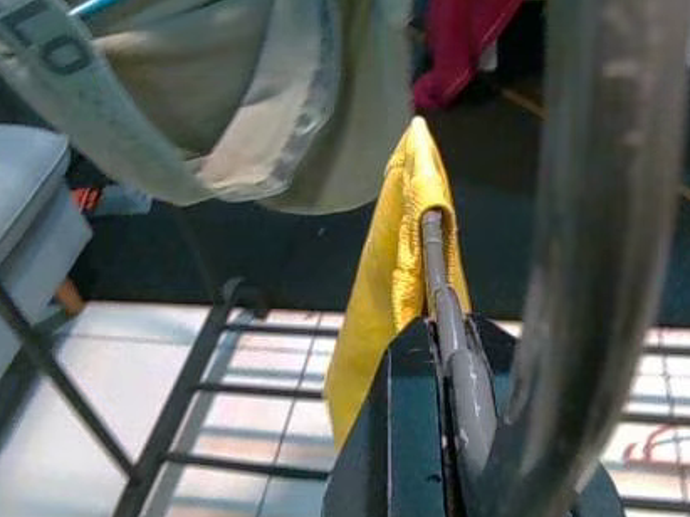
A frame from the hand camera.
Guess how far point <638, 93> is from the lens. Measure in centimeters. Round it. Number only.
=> 5
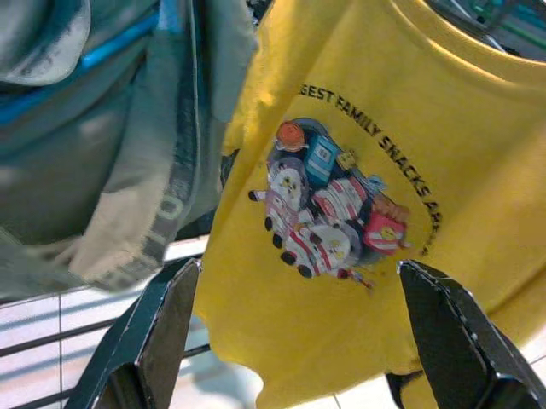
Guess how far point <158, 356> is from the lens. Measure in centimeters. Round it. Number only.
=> 8
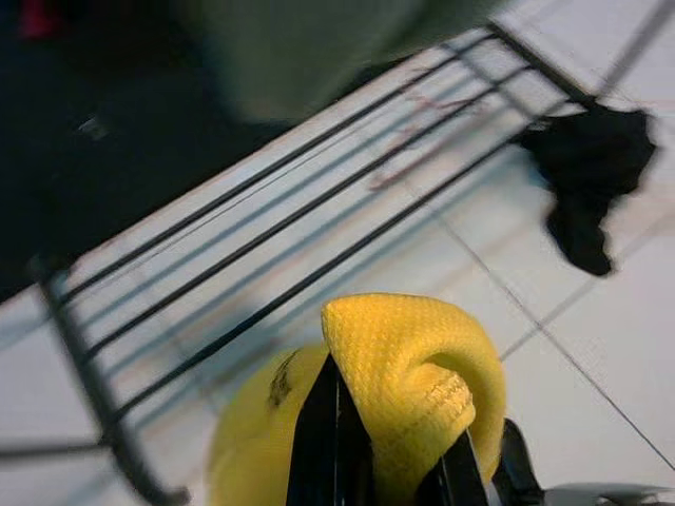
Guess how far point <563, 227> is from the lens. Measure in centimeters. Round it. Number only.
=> 84
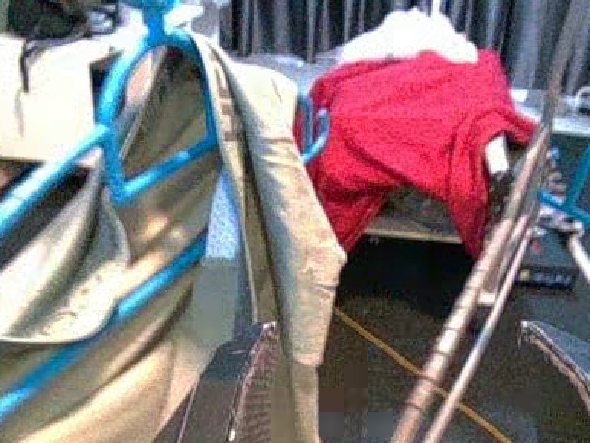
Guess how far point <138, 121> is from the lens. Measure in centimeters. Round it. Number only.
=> 26
